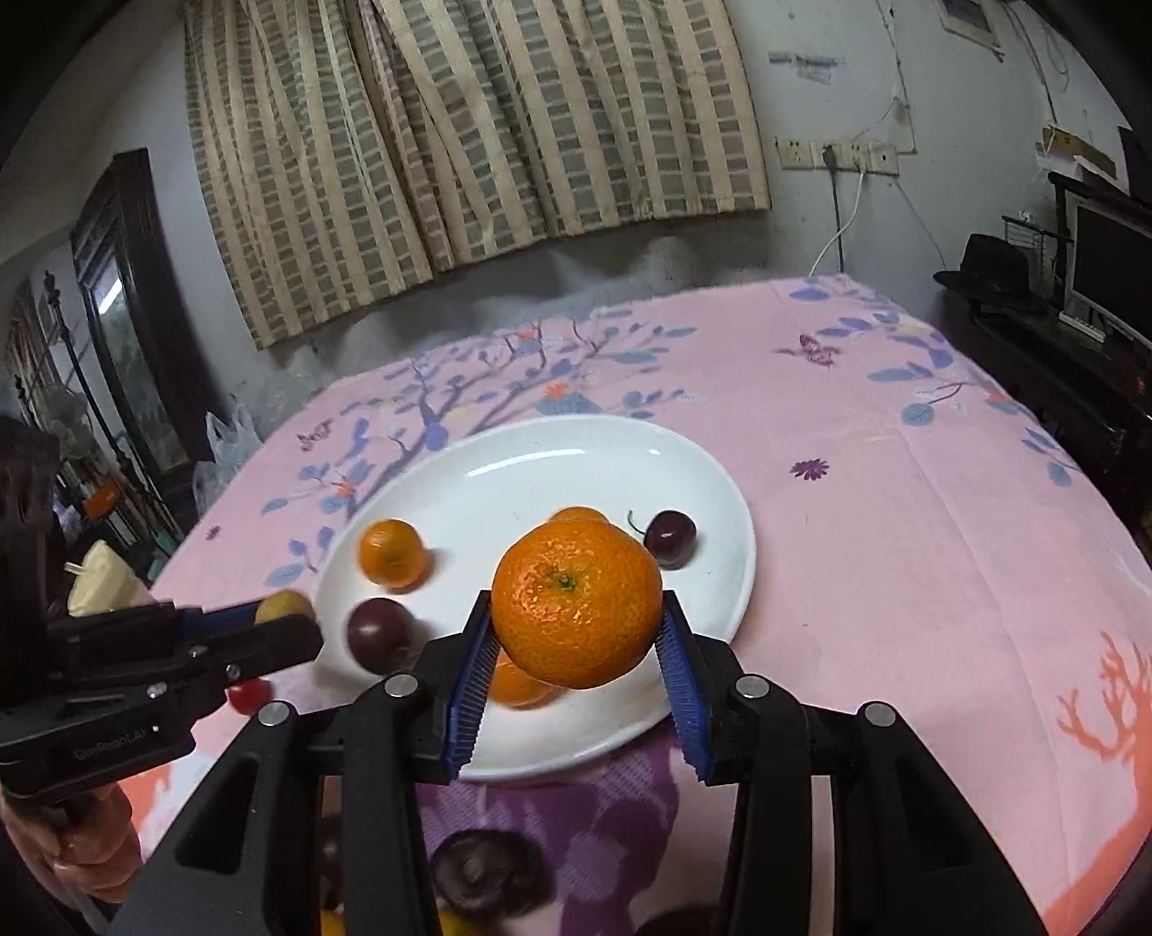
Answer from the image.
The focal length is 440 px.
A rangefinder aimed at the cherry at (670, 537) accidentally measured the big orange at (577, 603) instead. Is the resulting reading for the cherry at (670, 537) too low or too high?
too low
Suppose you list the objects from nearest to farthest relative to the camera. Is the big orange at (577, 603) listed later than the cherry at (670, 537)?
no
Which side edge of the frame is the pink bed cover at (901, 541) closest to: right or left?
right
